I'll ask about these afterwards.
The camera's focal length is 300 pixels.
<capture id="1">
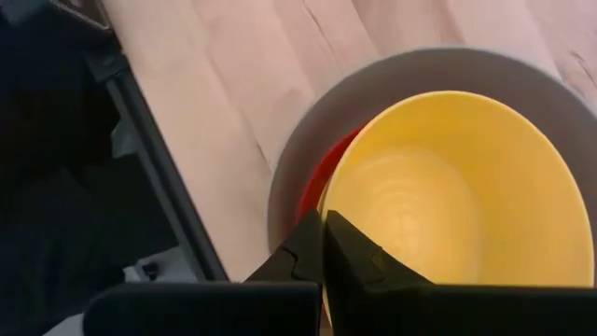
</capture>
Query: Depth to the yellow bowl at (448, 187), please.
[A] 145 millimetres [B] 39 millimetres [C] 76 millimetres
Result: A
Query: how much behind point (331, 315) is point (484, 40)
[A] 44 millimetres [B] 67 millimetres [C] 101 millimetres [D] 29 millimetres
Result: C
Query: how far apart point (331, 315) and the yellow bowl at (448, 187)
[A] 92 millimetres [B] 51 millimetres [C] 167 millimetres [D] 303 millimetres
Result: A
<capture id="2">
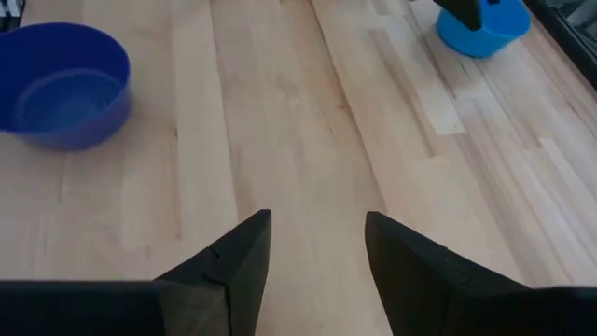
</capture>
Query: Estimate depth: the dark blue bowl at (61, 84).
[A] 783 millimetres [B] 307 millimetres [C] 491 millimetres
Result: B
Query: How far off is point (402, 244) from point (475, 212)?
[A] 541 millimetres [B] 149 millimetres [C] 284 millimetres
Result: C
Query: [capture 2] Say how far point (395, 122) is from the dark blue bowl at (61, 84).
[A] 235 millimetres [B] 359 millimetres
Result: B
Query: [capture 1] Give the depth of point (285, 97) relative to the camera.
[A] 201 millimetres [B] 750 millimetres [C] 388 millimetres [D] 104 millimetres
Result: A
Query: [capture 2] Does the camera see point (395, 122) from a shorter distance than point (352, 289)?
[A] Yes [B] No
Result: B
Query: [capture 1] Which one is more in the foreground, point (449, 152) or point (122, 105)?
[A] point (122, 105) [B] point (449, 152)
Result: B
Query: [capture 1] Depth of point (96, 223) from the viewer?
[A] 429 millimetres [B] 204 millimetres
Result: A
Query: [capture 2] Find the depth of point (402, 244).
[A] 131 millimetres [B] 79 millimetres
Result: B
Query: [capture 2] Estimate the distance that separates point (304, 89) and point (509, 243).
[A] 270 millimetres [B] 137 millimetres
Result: A
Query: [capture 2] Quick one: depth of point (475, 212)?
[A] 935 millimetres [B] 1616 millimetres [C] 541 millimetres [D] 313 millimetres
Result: D
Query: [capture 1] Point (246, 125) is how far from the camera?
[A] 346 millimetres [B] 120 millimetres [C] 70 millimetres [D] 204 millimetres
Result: D
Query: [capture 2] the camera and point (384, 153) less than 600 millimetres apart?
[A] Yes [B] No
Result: A
